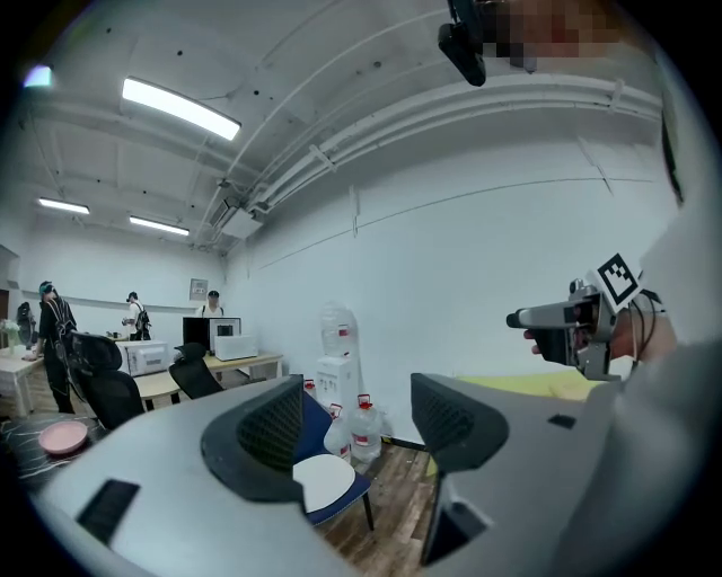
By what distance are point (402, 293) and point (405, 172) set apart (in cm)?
127.7

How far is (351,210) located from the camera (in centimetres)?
184.9

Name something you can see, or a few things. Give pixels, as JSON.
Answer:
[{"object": "cushion", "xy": [326, 482]}]

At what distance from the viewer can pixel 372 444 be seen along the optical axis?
3.730 feet

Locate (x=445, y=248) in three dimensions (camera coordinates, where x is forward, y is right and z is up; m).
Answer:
(1.292, 0.681, 0.336)

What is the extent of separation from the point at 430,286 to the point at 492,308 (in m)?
0.503

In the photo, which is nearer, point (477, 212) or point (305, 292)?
point (477, 212)

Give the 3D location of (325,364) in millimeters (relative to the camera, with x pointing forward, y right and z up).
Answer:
(1442, -324, -676)

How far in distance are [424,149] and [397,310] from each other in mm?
1735

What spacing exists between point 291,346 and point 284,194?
2.064 m

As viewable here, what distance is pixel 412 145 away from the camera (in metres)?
1.548

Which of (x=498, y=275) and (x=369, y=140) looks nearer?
(x=498, y=275)

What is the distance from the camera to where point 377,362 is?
1.511 meters

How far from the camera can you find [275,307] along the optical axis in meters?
2.524

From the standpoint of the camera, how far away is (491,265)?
1.094 m

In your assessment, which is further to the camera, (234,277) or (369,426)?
(234,277)

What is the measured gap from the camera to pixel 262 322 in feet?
8.993

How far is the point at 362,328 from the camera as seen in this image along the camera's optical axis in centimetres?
163.3
